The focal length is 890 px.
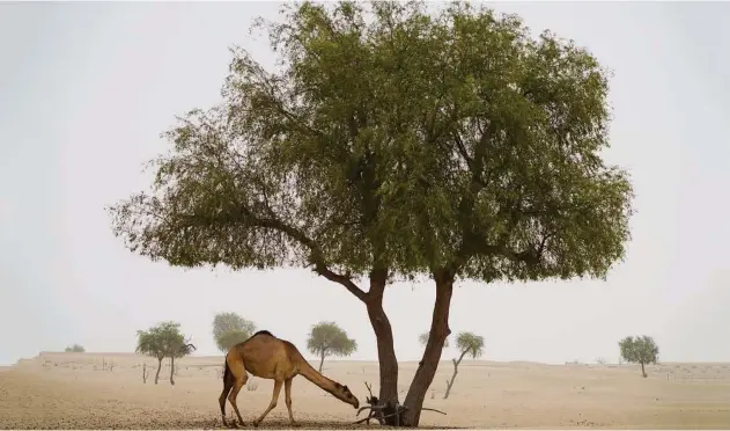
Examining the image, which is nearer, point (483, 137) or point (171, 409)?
point (483, 137)

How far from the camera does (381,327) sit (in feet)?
107

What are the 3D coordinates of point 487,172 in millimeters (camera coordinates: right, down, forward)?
(4160, -1472, 30234)

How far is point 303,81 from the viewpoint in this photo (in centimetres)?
3092

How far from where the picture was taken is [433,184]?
28469 millimetres

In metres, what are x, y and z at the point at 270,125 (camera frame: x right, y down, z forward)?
(-3.32, -3.14, 31.23)

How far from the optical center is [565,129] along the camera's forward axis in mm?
31562

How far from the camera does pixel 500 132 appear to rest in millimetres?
30344

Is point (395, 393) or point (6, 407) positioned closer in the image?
point (395, 393)

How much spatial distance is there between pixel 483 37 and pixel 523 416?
1349 inches

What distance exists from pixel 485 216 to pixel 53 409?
70.3 feet

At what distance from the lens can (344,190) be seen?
29.7 metres

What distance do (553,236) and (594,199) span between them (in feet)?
6.57

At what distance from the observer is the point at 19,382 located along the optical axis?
45.2m

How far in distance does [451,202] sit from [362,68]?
17.3 feet

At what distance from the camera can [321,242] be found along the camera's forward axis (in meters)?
30.8

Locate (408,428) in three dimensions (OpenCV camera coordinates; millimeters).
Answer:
(1498, 7234, 30375)

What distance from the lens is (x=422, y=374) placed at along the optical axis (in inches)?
1289

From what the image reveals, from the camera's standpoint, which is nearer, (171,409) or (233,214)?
(233,214)

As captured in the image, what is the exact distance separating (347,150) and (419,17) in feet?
16.5

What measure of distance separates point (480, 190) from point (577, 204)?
3246 millimetres
